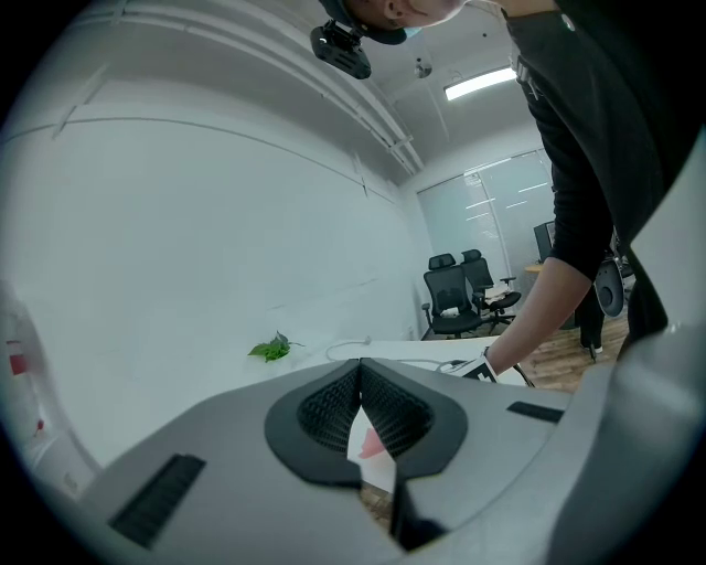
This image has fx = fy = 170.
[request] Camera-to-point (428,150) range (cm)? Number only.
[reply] 228
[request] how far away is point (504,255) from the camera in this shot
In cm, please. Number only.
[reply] 197
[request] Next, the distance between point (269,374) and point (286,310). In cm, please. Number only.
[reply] 33
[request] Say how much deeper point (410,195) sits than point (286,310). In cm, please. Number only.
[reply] 179
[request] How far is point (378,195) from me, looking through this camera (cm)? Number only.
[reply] 200
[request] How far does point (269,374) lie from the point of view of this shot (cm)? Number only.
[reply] 68
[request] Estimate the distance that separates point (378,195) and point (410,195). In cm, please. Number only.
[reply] 99
